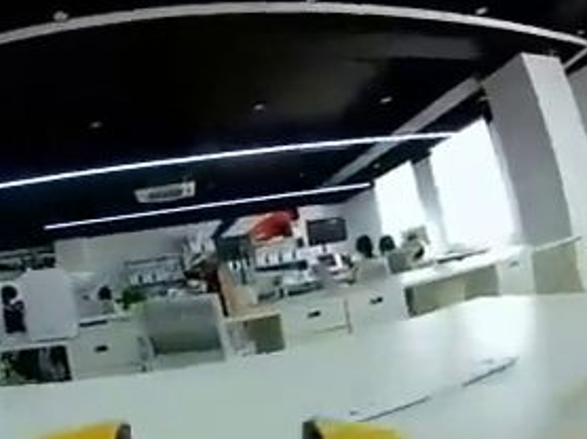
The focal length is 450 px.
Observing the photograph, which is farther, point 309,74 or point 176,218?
point 176,218

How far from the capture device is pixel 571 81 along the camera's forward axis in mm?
4365

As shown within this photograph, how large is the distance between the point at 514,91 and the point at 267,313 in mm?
3546

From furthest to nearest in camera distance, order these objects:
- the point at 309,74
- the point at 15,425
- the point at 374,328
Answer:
1. the point at 309,74
2. the point at 374,328
3. the point at 15,425

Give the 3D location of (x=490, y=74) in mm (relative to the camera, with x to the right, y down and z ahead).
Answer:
(2262, -1569, 4467)

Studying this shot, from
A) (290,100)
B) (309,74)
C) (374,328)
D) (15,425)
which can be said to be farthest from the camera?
(290,100)

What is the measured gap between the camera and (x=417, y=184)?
572.8 centimetres

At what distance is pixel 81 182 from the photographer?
4620 millimetres

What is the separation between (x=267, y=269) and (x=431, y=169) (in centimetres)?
254.6

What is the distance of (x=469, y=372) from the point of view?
1.886ft

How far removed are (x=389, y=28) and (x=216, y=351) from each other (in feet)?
9.249

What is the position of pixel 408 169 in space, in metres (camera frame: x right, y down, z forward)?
(1.521, -0.637, 5.701)

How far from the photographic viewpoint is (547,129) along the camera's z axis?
3822 millimetres

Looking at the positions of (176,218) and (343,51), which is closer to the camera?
(343,51)

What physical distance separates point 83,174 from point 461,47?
4.127m

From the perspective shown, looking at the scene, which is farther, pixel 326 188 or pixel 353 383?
pixel 326 188

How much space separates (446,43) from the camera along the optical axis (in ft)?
12.392

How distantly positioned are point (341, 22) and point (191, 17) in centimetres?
116.0

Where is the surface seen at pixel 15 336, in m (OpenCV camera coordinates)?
(-1.598, 0.705, 2.183)

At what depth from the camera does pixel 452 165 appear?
574.7cm

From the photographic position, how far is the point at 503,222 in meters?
4.995

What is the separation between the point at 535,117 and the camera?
3958mm

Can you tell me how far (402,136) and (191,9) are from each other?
3.238 metres
